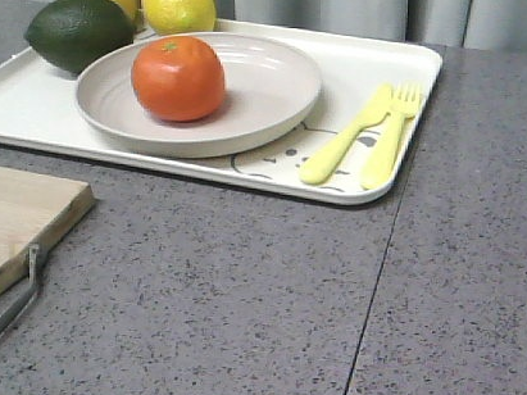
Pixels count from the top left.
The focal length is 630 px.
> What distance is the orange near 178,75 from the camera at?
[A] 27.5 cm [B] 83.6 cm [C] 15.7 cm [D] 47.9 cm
D
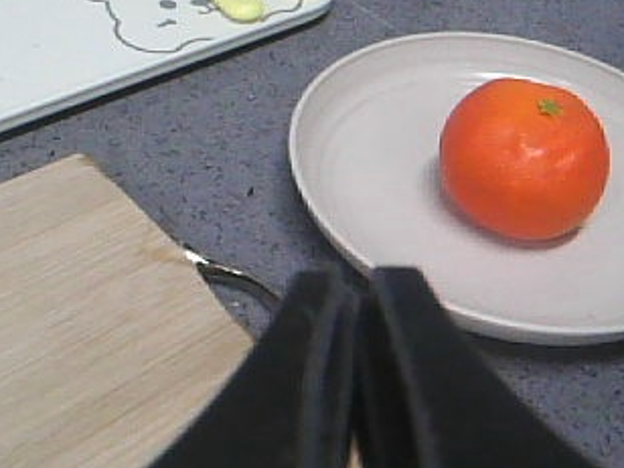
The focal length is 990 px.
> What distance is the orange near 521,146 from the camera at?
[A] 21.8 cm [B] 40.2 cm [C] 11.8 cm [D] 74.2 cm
B
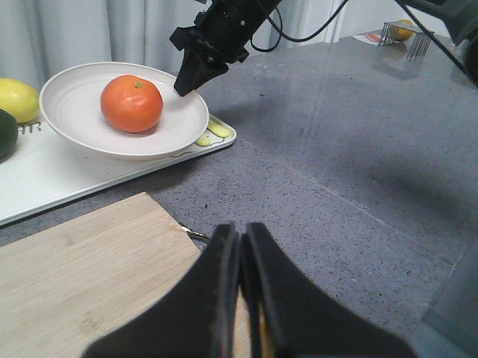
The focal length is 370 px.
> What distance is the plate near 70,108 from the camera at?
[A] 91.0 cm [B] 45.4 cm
B
